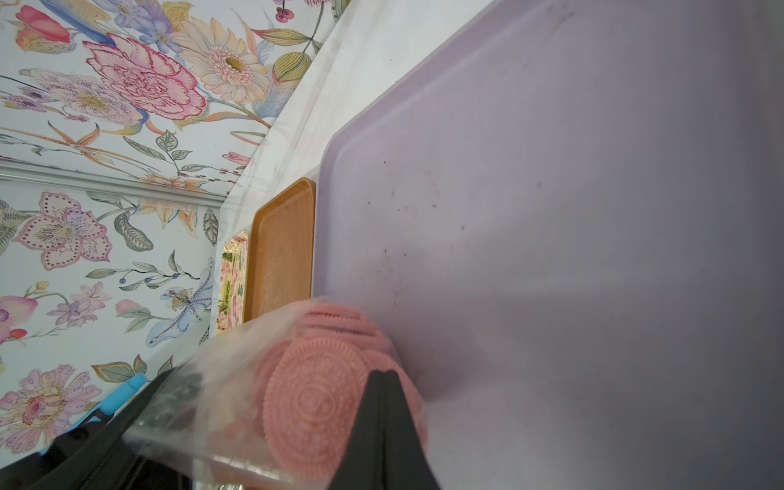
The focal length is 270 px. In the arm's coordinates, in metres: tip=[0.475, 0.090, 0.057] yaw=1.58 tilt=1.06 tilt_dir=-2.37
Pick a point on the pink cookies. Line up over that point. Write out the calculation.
Pink cookies: pixel (314, 403)
Spot straight below the gripper: (454, 373)
Error right in the image ~ -0.013 m
Error up in the image ~ -0.003 m
Image right, in the arm's axes = (cos(yaw), sin(yaw)) = (cos(1.58), sin(1.58)) = (-0.009, 1.000)
Image up, in the arm's axes = (-sin(yaw), cos(yaw)) = (-1.000, -0.009)
Move = error right * image right + error up * image up = -0.013 * (-0.009, 1.000) + (-0.003) * (-1.000, -0.009) = (0.003, -0.013) m
New position = tip + move = (0.475, 0.090) + (0.003, -0.013) = (0.478, 0.077) m
Distance to move = sqrt(0.003**2 + (-0.013)**2) = 0.013 m
Lined up already (within 0.02 m)? 0.013 < 0.02, so yes
